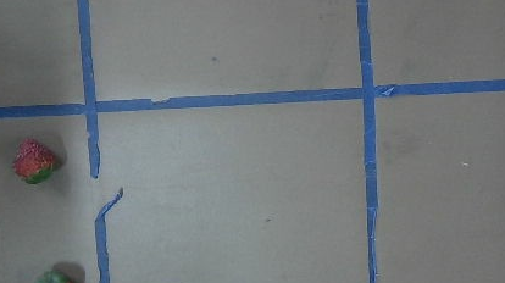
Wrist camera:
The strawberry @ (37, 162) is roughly 3 cm across.
